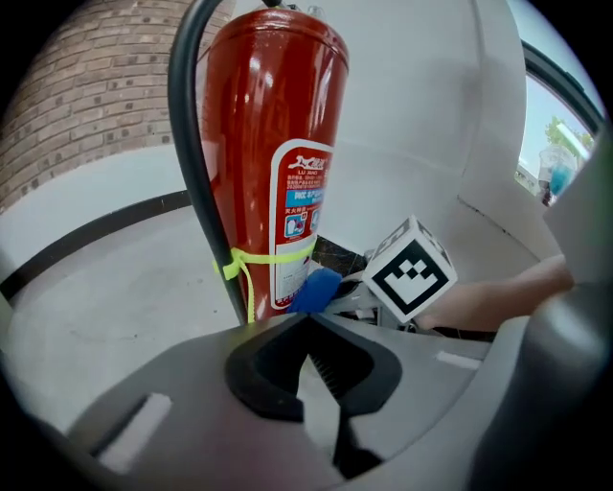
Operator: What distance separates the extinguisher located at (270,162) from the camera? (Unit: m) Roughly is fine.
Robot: 0.08 m
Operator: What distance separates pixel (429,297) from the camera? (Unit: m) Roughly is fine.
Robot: 0.10 m
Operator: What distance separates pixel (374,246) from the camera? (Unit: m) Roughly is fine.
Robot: 0.32 m
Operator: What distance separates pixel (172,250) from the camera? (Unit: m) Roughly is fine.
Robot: 0.37 m
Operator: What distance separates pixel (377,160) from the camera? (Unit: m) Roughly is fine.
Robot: 0.25 m
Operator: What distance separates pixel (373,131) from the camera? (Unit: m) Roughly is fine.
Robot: 0.24 m
